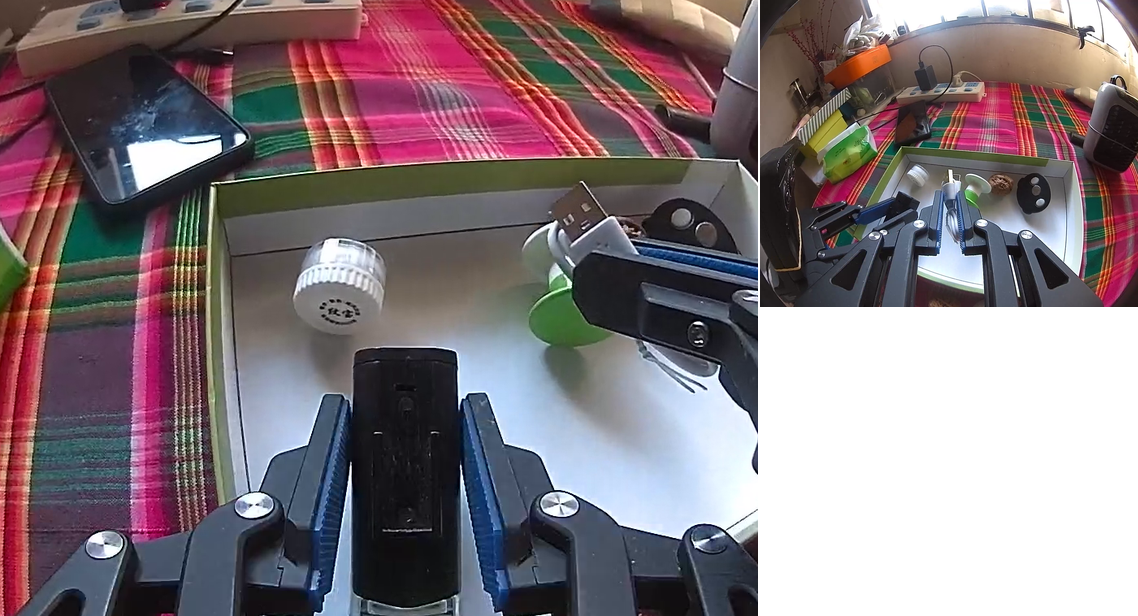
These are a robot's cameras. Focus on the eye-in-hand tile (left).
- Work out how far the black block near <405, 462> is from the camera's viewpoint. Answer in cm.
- I'd estimate 11 centimetres.
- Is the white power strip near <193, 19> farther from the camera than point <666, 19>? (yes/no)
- no
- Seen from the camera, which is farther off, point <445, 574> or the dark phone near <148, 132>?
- The dark phone near <148, 132>.
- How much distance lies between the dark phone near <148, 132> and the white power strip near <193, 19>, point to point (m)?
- Straight line: 0.12 metres.
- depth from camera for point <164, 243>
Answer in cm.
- 18 centimetres or so.
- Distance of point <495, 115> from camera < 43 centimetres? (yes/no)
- yes
